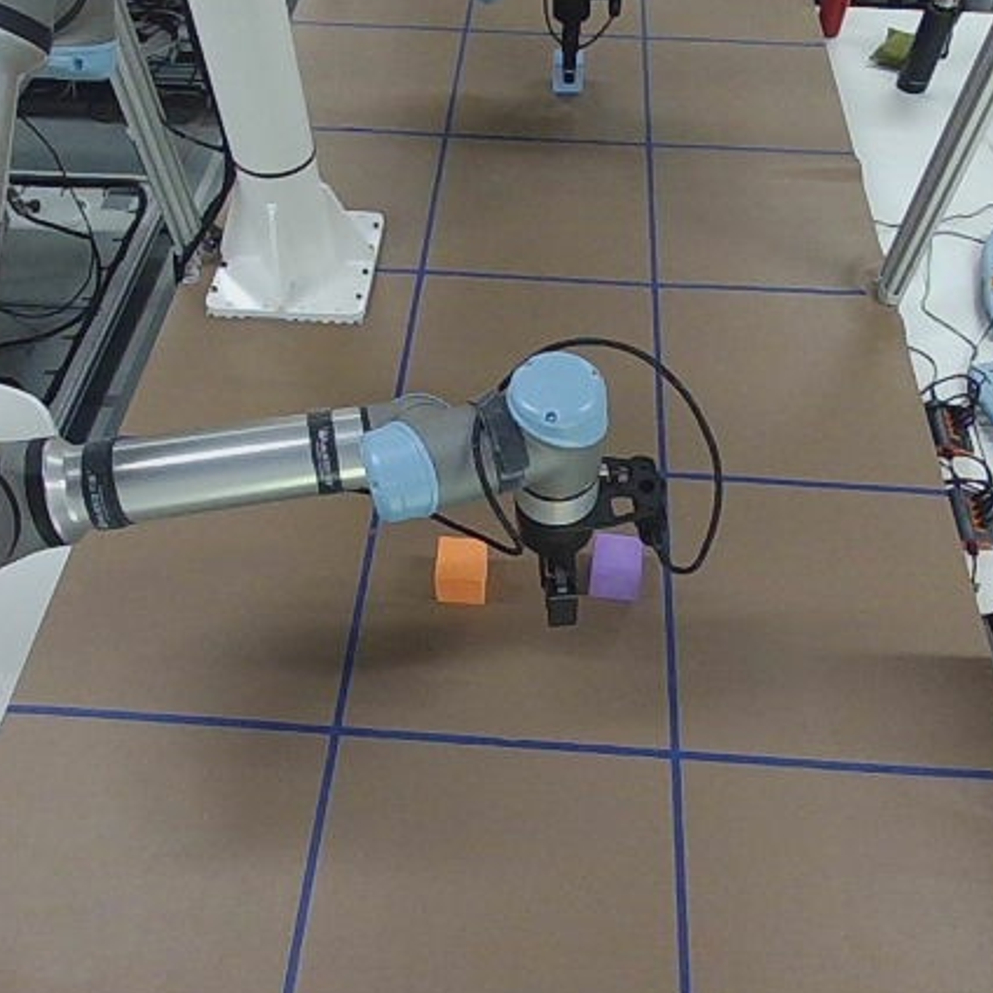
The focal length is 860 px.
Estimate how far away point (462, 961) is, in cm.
88.1
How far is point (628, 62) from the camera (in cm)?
186.0
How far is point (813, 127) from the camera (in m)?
1.72
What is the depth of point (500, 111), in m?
1.76
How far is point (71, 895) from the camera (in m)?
0.91
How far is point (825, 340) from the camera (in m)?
1.39
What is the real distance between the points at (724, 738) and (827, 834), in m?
0.14
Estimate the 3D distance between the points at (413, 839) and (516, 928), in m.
0.14
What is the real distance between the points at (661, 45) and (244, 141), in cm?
108.5
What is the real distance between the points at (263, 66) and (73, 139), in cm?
244.1
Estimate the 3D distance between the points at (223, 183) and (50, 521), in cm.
80.6
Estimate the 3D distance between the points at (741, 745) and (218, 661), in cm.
63.5
